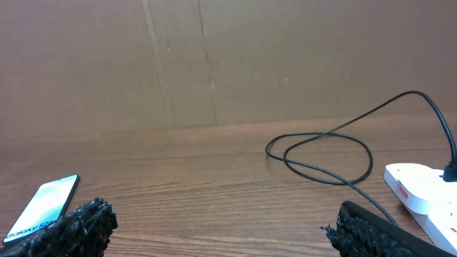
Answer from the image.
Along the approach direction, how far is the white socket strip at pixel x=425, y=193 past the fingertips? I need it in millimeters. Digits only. 137
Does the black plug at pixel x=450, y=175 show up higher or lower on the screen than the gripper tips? higher
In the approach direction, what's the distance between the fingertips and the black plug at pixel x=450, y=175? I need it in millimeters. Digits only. 151
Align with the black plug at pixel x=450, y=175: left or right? right
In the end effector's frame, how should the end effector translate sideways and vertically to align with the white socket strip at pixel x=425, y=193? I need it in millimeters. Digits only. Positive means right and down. (227, 107)
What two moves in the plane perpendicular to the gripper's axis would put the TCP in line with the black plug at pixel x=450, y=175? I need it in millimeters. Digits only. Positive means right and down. (259, 90)
